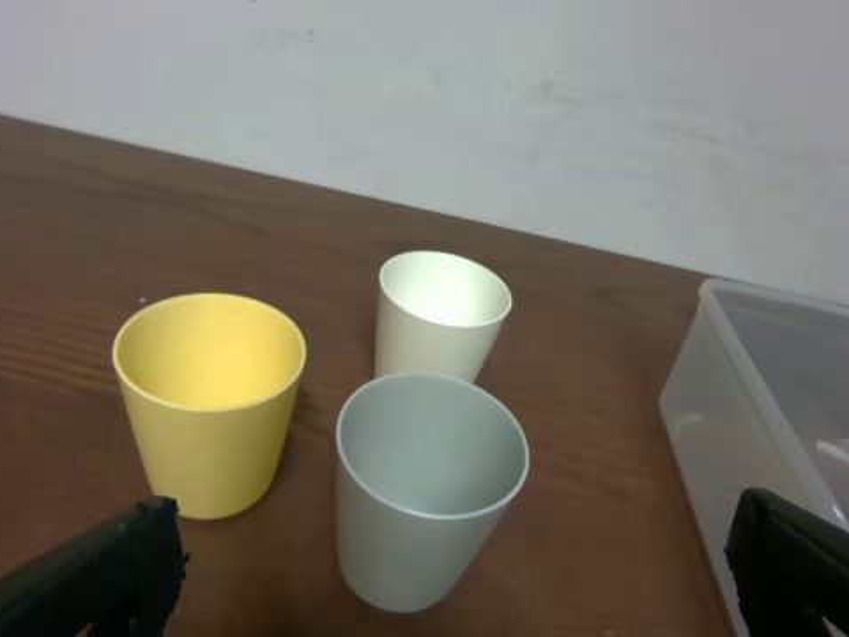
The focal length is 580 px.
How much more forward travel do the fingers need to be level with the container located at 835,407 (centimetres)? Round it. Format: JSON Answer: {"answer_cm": 27}
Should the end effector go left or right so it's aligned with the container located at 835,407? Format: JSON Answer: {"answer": "right"}
